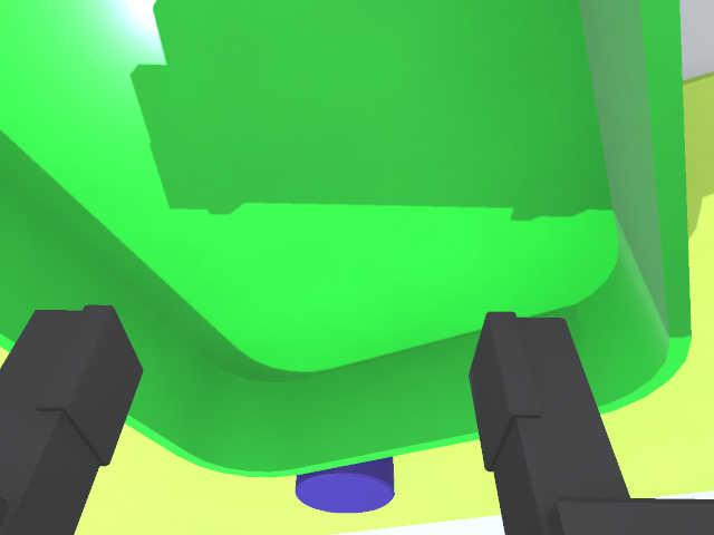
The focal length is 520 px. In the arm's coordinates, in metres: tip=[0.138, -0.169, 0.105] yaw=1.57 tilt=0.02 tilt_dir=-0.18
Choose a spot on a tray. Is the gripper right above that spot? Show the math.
Tray: at (344, 206)
Spot straight below the gripper: (316, 216)
Offset right in the picture ≈ 0.007 m
Offset up in the picture ≈ 0.004 m
Picture right, in the arm's axes = (cos(yaw), sin(yaw)) = (cos(1.57), sin(1.57)) = (0.001, 1.000)
Picture up, in the arm's axes = (-sin(yaw), cos(yaw)) = (-1.000, 0.001)
Move = offset right × picture right + offset up × picture up = 0.007 × (0.001, 1.000) + 0.004 × (-1.000, 0.001) = (-0.004, 0.007) m
Target = tip + move = (0.138, -0.169) + (-0.004, 0.007) = (0.134, -0.162) m
Length of the move = √((-0.004)² + 0.007²) = 0.008 m
Lined up (within 0.02 m)? 0.008 < 0.02, so yes
